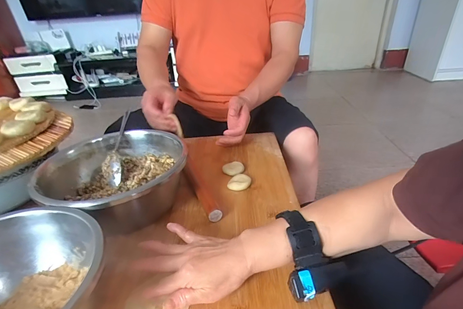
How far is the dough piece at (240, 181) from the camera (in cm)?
55.4
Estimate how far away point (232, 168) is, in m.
0.588
